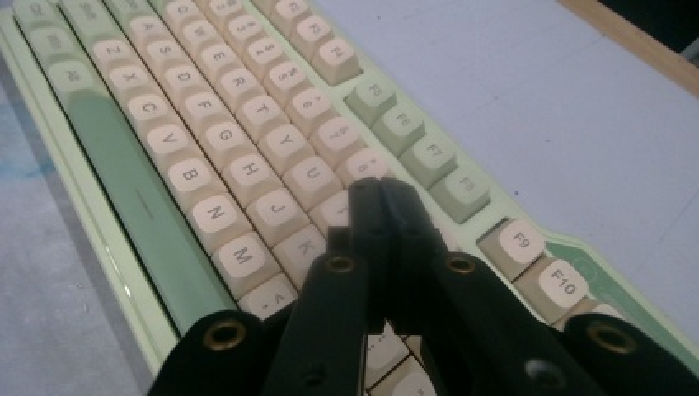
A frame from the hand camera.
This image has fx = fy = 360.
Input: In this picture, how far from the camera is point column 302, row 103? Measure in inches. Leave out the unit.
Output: 6.0
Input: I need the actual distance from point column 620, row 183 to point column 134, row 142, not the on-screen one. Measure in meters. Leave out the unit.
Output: 0.253
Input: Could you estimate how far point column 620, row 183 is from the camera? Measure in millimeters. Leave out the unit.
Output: 208
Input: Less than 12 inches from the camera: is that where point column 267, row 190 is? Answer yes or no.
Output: yes
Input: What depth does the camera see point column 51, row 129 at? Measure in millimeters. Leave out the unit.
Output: 140
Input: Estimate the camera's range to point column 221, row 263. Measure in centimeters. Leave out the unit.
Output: 11.6
